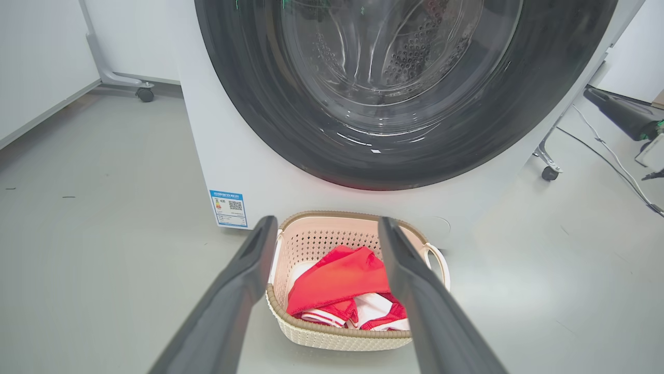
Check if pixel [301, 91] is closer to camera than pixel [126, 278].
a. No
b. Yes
b. Yes
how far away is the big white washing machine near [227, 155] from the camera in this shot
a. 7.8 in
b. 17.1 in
b. 17.1 in
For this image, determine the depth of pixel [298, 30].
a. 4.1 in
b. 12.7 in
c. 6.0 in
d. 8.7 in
b. 12.7 in
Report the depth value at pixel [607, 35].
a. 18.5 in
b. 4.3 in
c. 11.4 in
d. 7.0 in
c. 11.4 in
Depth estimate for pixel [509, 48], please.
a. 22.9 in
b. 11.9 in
b. 11.9 in
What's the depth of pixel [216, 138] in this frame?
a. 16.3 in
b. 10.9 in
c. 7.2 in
a. 16.3 in
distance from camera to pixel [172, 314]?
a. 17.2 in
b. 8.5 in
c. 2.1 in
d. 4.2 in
a. 17.2 in
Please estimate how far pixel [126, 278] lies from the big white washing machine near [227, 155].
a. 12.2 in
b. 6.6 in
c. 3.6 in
a. 12.2 in
